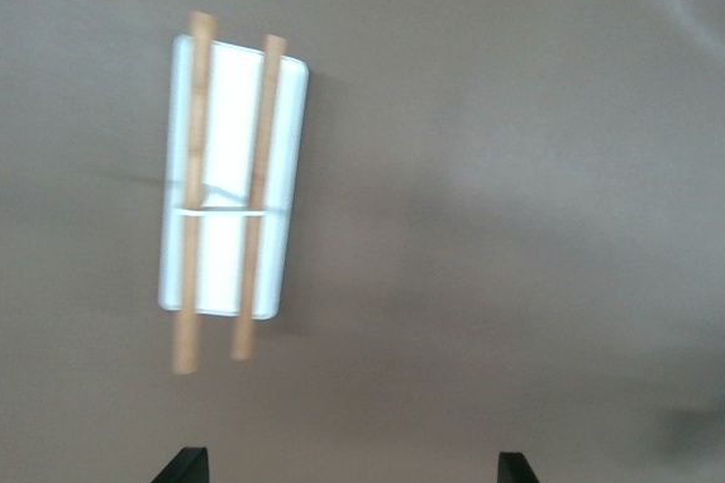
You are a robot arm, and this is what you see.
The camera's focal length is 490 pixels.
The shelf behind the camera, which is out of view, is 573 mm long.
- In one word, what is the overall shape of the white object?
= Rectangular
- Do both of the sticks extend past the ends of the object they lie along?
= Yes, both sticks stick out past its ends.
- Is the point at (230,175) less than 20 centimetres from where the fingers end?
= No
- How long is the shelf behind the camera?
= 573 mm
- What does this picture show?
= A pale object with two light-brown sticks lying along it sits on a plain greyish-brown surface, with two dark gripper tips at the bottom edge.
